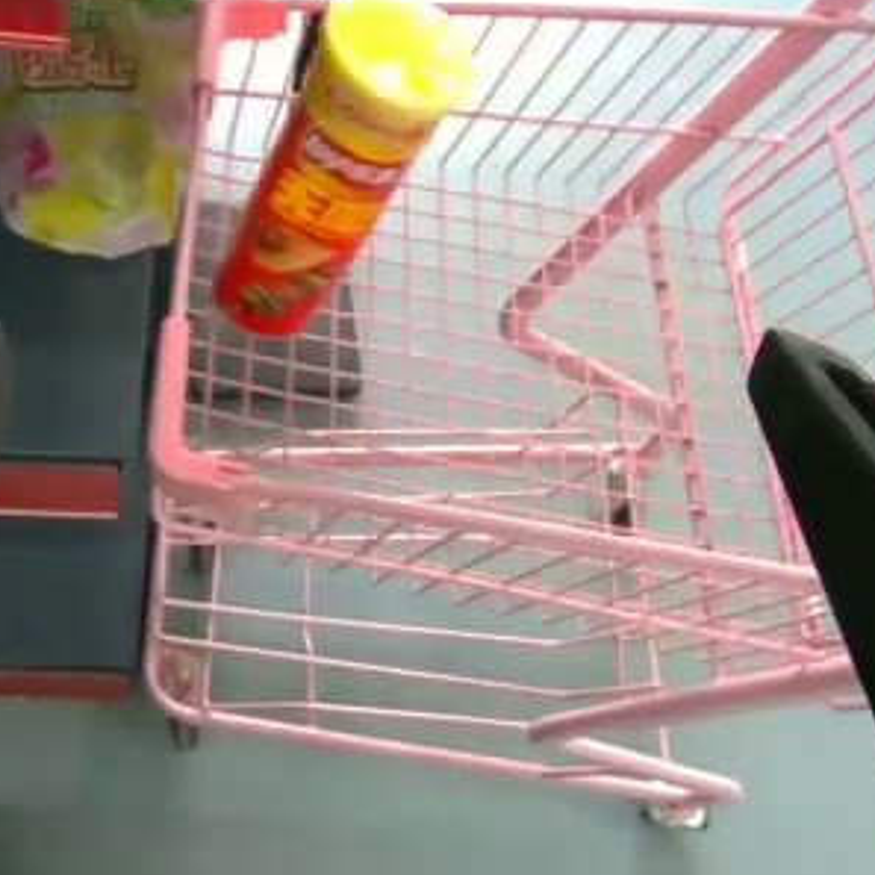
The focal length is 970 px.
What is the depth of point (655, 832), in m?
1.07
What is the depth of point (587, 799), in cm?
107.4
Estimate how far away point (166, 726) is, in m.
1.04
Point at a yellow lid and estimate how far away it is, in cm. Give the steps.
Location: (402, 51)
Edge pixels: (327, 42), (469, 71)
Size in pixels = sqrt((469 - 327)^2 + (71 - 42)^2) = 145 px
Real size ≈ 6.4 cm
Distance from the camera = focal length * real size / size in pixels = 970 * 6.4 / 145 = 42.8 cm
